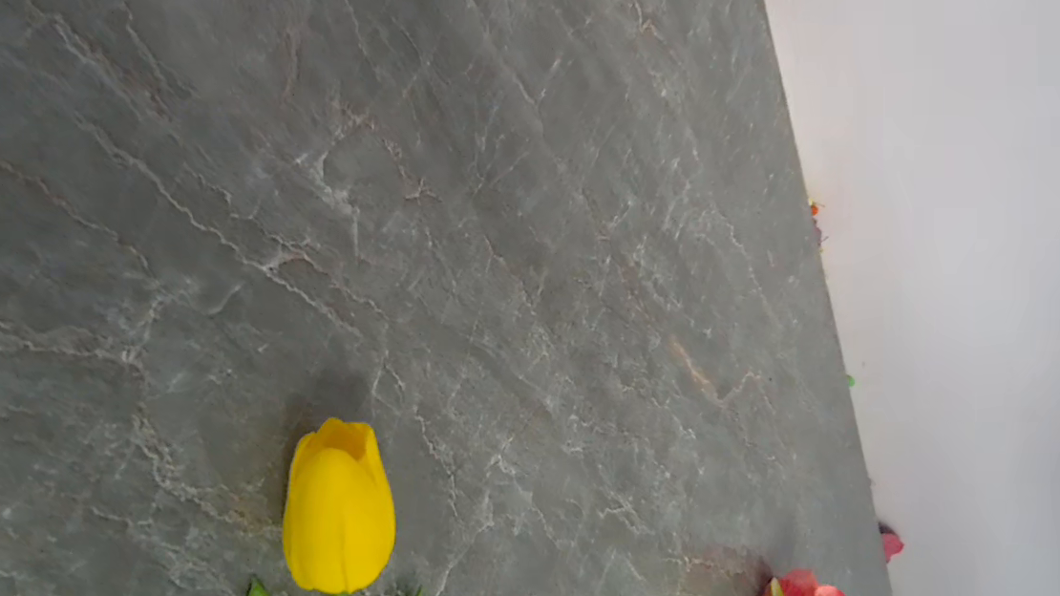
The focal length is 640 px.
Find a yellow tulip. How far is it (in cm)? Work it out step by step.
Position in the image: (337, 513)
Edge pixels: (286, 506), (392, 506)
Apparent size = 392 - 286 = 106 px
Physical size ~ 3.1 cm
Distance from the camera = focal length * physical size / apparent size = 640 * 3.1 / 106 = 18.7 cm
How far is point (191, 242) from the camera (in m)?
0.177
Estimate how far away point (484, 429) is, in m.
0.260
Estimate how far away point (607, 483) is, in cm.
32.2
